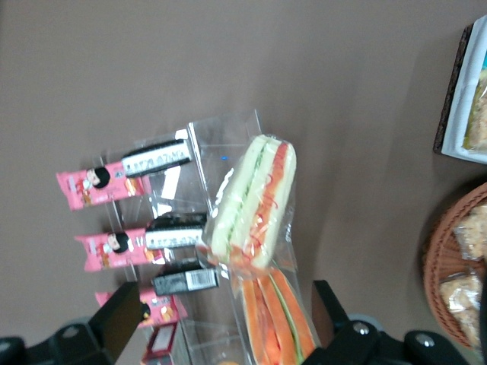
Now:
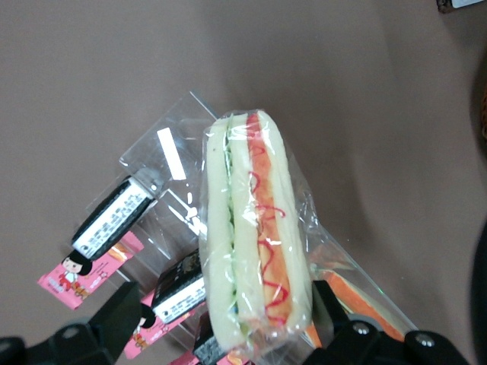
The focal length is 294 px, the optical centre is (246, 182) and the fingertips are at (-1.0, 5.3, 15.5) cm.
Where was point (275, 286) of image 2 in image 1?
[255, 238]
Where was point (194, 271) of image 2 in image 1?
[187, 224]
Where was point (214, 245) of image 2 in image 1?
[231, 200]
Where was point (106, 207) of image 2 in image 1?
[156, 148]
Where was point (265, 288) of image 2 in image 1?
[249, 237]
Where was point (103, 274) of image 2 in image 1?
[110, 194]
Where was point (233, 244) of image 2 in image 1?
[242, 206]
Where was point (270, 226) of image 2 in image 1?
[266, 209]
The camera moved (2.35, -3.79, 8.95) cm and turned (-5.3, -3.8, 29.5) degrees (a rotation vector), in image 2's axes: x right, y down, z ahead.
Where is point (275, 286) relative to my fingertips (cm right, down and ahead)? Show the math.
Same point in image 1: (255, 238)
Lens distortion: small
Without the rotation = (255, 238) rotated by (5.3, 3.8, -29.5) degrees = (293, 195)
Disparity in y = 195 - 286 = -91 px
Pixels from centre = 195 - 182 = 13 px
Depth = (focal length * move down - pixels from centre * move ahead) / disparity = (294 * (-3.79) - 13 * 8.95) / (-91) = (-1114.26 - 116.35) / (-91) = -1230.61 / (-91) = 13.5 cm
Right of the camera = (x - centre x) * depth / focal length = (275 - 246) * 13.5 / 294 = 1.3 cm
Down from the camera = (y - centre y) * depth / focal length = (286 - 182) * 13.5 / 294 = 4.8 cm
From the fingertips = (right, down, depth) - fingertips = (1.3, 4.8, 13.5) - (-1.0, 5.3, 15.5) = (2.3, -0.5, -2.0) cm
Between the fingers? maybe
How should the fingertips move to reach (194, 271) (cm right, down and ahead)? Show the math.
Same point in image 1: (187, 224)
Lens distortion: small
Without the rotation = (187, 224) rotated by (5.3, 3.8, -29.5) degrees = (228, 216)
Disparity in y = 216 - 271 = -55 px
Pixels from centre = 216 - 182 = 34 px
Depth = (focal length * move down - pixels from centre * move ahead) / disparity = (294 * (-3.79) - 34 * 8.95) / (-55) = (-1114.26 - 304.3) / (-55) = -1418.56 / (-55) = 25.8 cm
Right of the camera = (x - centre x) * depth / focal length = (194 - 246) * 25.8 / 294 = -4.6 cm
Down from the camera = (y - centre y) * depth / focal length = (271 - 182) * 25.8 / 294 = 7.8 cm
From the fingertips = (right, down, depth) - fingertips = (-4.6, 7.8, 25.8) - (-1.0, 5.3, 15.5) = (-3.6, 2.5, 10.3) cm
Between the fingers? no
